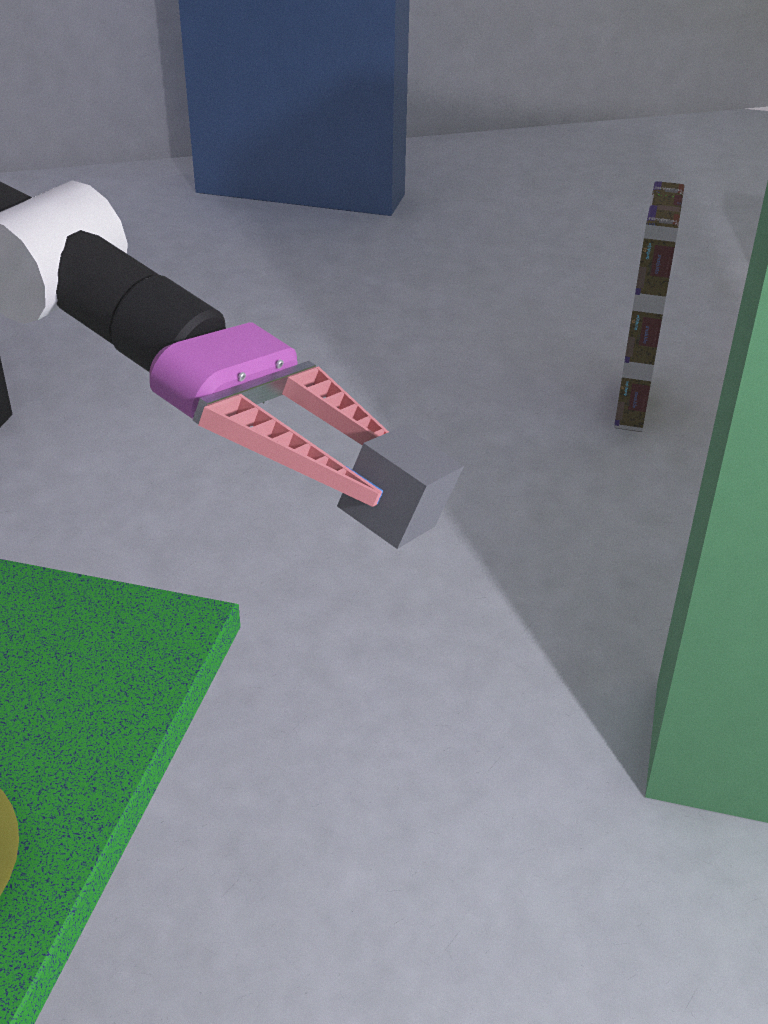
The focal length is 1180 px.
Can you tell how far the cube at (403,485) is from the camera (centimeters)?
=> That's 57 cm.
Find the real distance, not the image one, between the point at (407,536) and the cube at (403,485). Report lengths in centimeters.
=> It comes to 3 cm.
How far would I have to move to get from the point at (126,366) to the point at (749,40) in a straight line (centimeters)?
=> Just about 286 cm.
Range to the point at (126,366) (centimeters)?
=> Looks like 302 cm.
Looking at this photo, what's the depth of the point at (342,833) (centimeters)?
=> I'd say 188 cm.
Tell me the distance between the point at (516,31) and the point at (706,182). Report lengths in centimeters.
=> 87 cm
